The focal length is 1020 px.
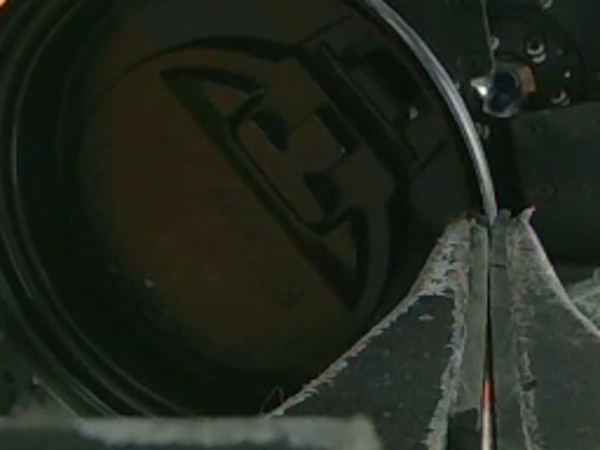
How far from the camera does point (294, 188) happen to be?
0.16 metres

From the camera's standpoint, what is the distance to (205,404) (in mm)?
177

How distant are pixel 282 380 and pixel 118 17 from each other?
0.06 m

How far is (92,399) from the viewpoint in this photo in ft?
0.59

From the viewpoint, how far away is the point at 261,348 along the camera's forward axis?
0.17 meters

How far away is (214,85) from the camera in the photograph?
0.16 metres

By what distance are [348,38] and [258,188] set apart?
0.03 m

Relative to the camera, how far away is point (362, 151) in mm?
157

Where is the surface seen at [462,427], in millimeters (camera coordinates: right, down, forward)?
(12, 15, 77)

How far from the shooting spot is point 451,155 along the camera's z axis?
0.15 meters

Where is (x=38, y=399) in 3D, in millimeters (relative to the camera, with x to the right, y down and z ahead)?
(-134, 90, 585)

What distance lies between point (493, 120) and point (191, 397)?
0.10 meters

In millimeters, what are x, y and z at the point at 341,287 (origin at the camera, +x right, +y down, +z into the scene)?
(7, 10, 166)

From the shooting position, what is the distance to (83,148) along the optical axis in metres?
0.17

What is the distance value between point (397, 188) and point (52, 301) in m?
0.06

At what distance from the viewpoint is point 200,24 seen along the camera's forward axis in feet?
0.52
